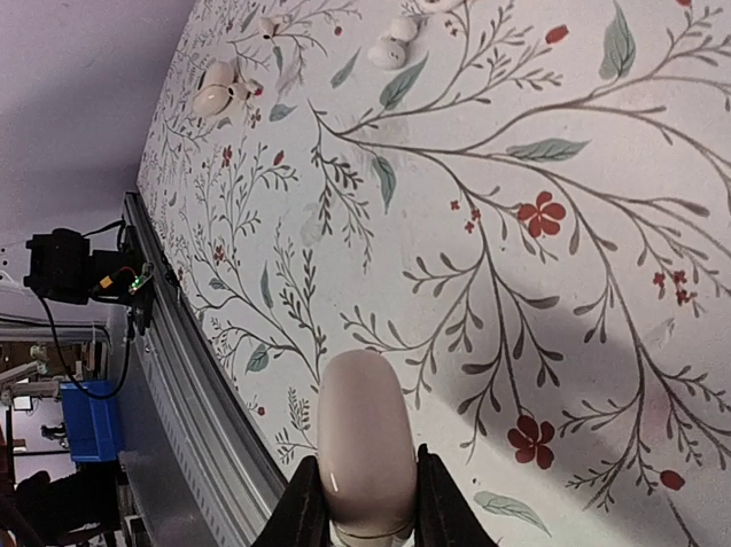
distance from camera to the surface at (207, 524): 30.1 cm.
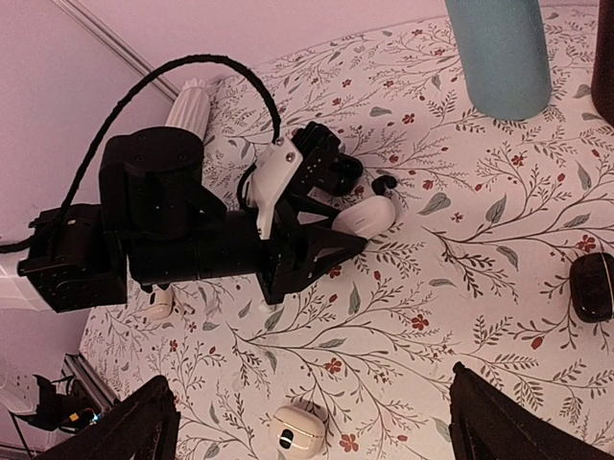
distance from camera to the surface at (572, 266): 19.7 cm.
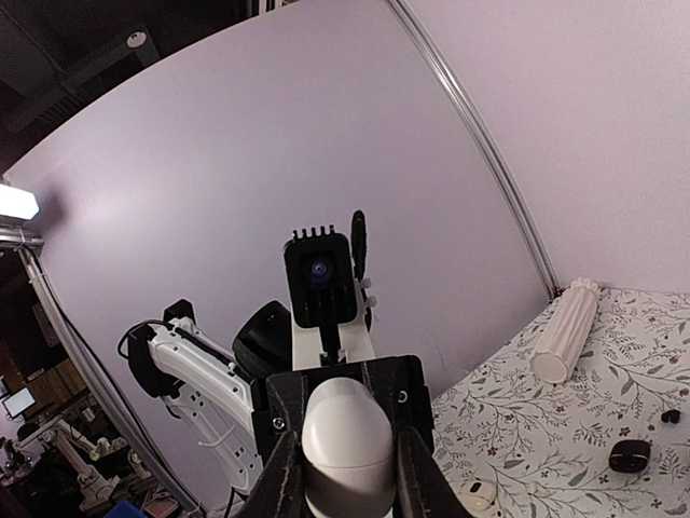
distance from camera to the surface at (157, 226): 67.0 cm.
